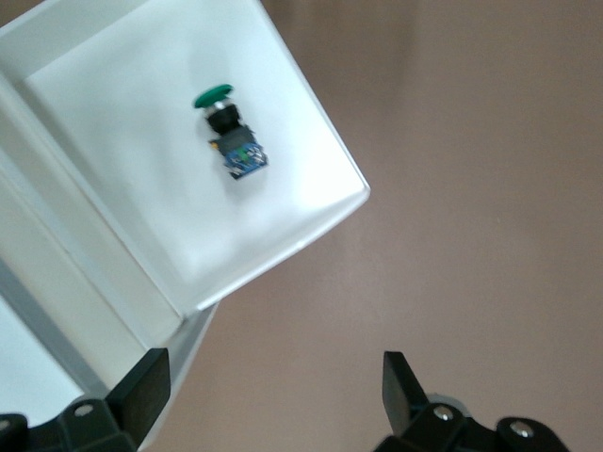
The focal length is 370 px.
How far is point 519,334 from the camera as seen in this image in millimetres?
463

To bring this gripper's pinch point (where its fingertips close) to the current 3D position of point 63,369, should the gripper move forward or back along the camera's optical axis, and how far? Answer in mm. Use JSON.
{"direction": "forward", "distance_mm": 38}

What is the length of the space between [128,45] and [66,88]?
0.07 meters

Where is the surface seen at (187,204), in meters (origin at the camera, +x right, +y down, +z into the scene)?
(-0.113, -0.022, 0.354)

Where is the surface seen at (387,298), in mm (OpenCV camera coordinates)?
(104, 88, 450)

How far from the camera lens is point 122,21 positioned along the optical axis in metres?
0.33

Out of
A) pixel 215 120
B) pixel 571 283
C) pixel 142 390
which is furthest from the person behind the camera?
pixel 571 283

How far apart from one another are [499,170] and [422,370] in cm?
26.6

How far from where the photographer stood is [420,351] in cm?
46.1

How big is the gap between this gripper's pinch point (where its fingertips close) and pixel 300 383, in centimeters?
32.7

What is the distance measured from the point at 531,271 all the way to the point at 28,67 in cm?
57.8

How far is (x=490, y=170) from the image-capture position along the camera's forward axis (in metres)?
0.43

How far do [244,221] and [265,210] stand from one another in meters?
0.02

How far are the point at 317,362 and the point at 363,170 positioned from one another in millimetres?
243

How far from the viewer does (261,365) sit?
45.5cm

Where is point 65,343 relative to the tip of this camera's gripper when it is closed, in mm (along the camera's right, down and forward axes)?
(-132, 10, 52)

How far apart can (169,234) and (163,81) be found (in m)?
0.14

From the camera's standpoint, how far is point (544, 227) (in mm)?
445

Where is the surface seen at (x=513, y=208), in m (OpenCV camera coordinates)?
(0.255, -0.023, 0.441)

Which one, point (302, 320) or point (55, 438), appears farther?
point (302, 320)

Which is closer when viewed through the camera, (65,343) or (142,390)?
(142,390)

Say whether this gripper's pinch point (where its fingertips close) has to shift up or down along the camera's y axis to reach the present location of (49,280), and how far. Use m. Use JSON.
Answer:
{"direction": "up", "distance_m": 0.026}

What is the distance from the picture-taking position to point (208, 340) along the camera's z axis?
17.67 inches

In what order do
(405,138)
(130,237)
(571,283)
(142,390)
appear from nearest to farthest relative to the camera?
(142,390) → (130,237) → (405,138) → (571,283)

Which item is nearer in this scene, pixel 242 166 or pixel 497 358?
pixel 242 166

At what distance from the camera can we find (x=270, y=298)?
17.48 inches

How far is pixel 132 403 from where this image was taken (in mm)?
117
